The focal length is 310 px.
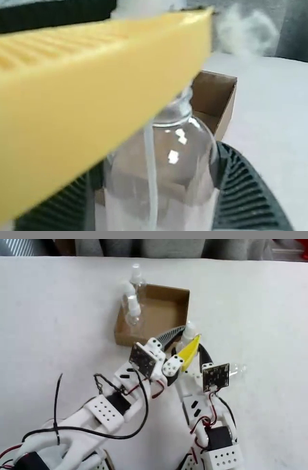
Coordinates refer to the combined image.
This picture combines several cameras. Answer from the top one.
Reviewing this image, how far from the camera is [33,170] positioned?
0.162ft

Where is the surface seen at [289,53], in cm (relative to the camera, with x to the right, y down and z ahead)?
(22.5, -10.3, 50.7)

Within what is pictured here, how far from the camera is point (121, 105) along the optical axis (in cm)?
6.1

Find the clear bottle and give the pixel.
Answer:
(161,155)

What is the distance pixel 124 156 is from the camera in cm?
11.2

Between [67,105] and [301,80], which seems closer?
[67,105]

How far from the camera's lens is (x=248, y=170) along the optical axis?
0.109m

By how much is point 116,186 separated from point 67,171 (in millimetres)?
66

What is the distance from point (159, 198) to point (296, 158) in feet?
0.708

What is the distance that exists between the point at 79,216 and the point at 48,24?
5.5cm

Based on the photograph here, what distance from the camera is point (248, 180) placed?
4.06 inches

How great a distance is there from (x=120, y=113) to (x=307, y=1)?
48.2 cm

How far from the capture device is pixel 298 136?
31.0 cm

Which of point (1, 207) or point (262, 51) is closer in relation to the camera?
point (1, 207)

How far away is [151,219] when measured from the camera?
11.9cm

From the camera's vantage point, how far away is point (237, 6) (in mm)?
430

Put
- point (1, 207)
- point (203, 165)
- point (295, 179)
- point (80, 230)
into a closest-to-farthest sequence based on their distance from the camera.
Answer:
point (1, 207), point (80, 230), point (203, 165), point (295, 179)

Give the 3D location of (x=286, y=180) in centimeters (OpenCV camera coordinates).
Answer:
(11.4, 5.6, 26.7)
